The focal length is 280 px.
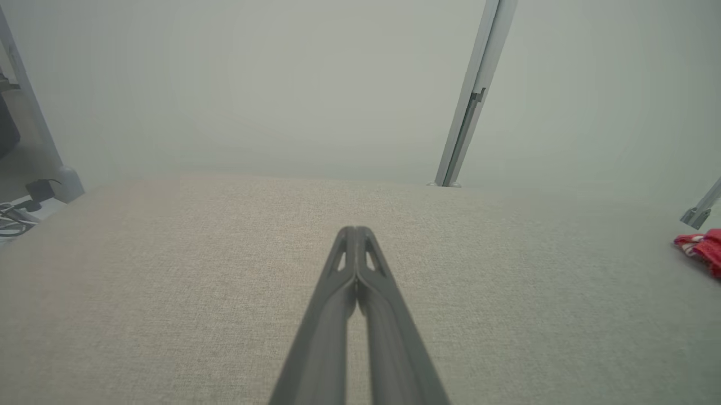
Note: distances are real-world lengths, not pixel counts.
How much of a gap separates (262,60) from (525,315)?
2.170 feet

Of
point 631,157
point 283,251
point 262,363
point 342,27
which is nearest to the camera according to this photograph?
point 262,363

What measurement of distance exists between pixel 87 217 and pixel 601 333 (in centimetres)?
56.9

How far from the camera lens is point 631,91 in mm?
708

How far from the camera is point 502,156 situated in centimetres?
78.5

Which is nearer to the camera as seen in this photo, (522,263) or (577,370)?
(577,370)

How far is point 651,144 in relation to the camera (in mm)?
798

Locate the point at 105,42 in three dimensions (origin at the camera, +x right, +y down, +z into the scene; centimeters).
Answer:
(-52.4, -35.3, 53.2)

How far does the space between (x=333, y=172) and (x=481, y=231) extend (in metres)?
0.469

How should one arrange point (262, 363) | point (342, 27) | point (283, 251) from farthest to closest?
point (342, 27)
point (283, 251)
point (262, 363)

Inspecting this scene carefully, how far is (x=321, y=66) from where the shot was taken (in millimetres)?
614

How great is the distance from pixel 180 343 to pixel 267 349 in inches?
2.52

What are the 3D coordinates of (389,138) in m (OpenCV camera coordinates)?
(0.075, -0.198, 0.719)

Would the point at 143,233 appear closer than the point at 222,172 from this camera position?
Yes

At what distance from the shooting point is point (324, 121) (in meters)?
0.678

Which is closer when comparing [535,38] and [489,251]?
[489,251]

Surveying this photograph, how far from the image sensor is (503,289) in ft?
0.916

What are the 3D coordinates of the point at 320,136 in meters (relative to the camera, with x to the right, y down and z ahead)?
(-0.100, -0.196, 0.695)

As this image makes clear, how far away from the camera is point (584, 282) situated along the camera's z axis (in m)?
0.309

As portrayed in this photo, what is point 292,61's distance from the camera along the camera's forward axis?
0.602 m

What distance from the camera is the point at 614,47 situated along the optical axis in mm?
649

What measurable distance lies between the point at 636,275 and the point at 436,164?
50.9cm

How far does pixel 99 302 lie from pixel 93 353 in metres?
0.049
